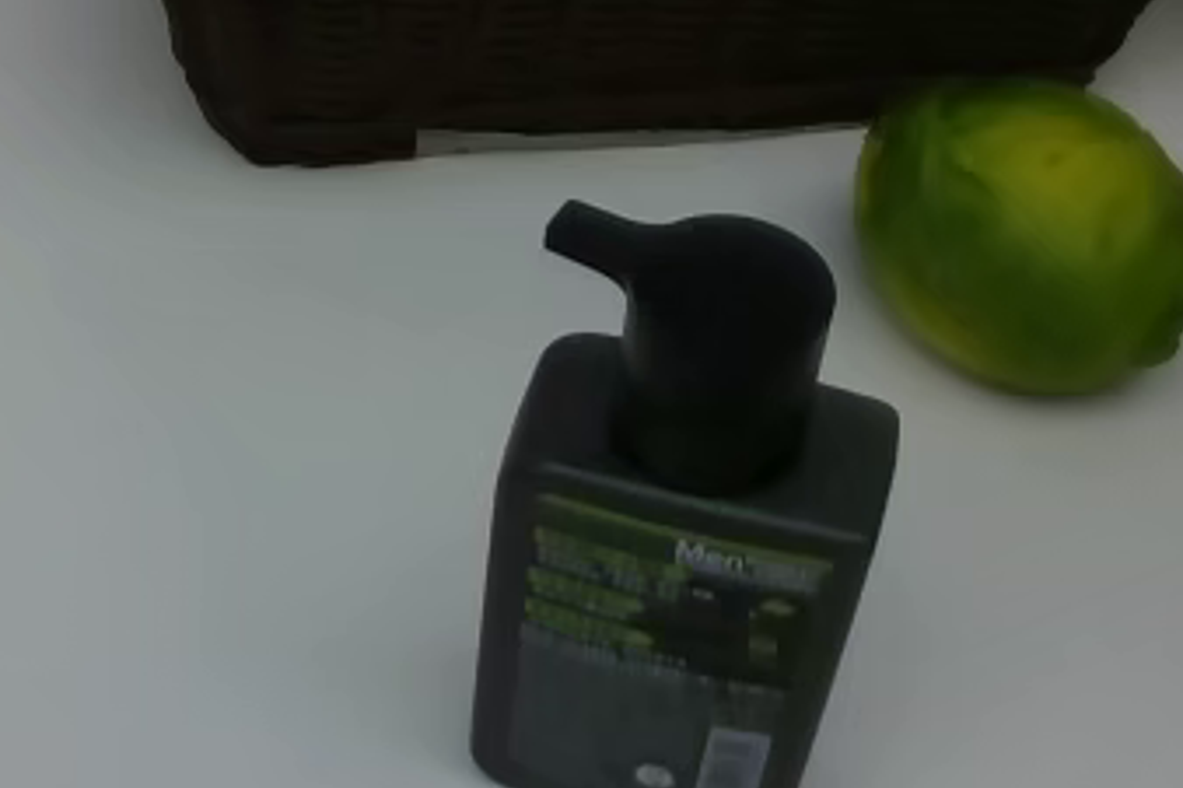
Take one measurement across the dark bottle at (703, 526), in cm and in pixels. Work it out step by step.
True span ≈ 6.1 cm
Edges: (497, 486), (868, 559)
Apparent span = √((868 - 497)² + (559 - 486)²) = 378 px
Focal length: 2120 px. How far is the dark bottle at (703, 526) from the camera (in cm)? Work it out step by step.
Distance = focal length × true span / apparent span = 2120 × 6.1 / 378 = 34.2 cm
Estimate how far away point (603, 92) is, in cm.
52.8
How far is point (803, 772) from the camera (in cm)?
39.4
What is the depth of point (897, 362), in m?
0.499
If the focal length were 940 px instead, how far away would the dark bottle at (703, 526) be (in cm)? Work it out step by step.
Distance = focal length × true span / apparent span = 940 × 6.1 / 378 = 15.2 cm
